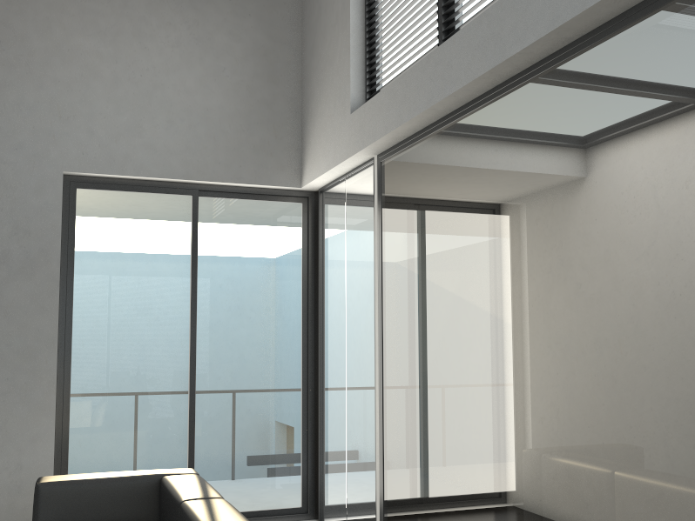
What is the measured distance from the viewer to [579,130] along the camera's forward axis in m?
3.23

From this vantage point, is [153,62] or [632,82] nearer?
[632,82]

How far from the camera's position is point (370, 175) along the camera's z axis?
5.39 meters

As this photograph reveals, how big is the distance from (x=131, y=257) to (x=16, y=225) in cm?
85

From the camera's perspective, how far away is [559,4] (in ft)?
10.3

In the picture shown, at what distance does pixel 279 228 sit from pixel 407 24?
7.17ft

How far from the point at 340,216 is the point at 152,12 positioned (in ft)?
7.17

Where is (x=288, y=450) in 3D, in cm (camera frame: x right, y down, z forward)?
(-48, 154, 624)

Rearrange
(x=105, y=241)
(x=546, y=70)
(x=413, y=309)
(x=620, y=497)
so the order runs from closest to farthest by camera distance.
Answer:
1. (x=620, y=497)
2. (x=546, y=70)
3. (x=413, y=309)
4. (x=105, y=241)

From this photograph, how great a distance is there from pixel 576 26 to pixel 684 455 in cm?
170

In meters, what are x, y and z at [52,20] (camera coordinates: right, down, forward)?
(-2.22, -1.81, 5.80)

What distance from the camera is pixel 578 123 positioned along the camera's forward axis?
324 centimetres

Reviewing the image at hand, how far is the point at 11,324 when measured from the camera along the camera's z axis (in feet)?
18.0

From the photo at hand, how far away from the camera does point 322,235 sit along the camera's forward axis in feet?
20.7

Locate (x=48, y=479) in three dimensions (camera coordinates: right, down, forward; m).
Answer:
(-1.69, 1.24, 4.33)

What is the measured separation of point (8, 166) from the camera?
18.3 ft

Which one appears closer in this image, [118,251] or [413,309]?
[413,309]

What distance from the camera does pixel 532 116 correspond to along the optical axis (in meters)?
3.55

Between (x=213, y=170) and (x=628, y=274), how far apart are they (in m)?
3.91

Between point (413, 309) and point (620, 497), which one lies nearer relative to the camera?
point (620, 497)

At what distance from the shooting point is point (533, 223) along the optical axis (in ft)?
11.5

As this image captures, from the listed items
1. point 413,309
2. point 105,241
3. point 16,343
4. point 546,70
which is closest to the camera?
point 546,70

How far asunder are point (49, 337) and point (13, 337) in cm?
24
